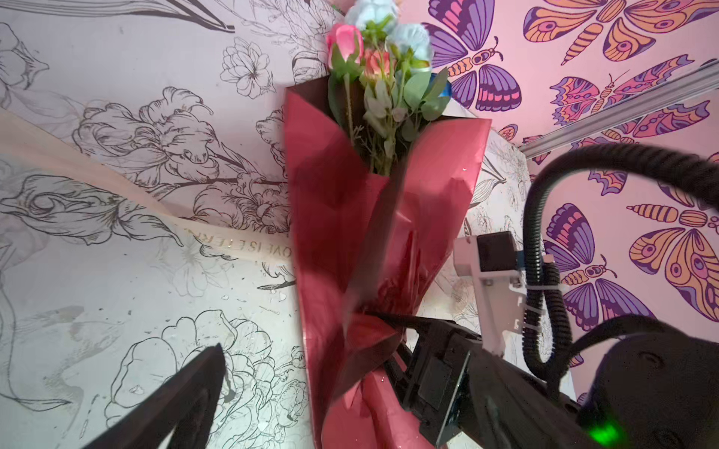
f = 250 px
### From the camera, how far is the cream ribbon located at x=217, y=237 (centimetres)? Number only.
21.1

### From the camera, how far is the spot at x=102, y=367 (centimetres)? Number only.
15.7

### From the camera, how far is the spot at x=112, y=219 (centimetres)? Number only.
17.5

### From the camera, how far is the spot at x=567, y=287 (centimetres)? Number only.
64.1

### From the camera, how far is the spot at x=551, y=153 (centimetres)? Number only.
71.3

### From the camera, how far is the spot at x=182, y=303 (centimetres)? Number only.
18.7

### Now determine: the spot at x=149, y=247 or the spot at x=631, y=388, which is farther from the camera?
spot at x=149, y=247

